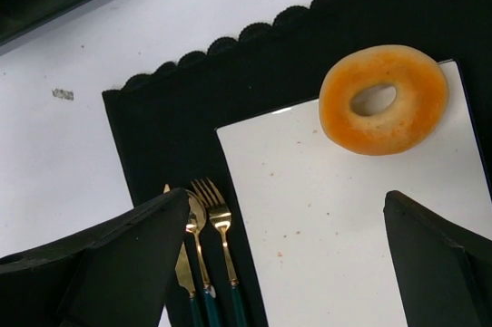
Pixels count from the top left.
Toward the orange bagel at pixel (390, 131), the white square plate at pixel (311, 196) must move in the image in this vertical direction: up.
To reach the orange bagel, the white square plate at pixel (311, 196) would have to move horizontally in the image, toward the right.
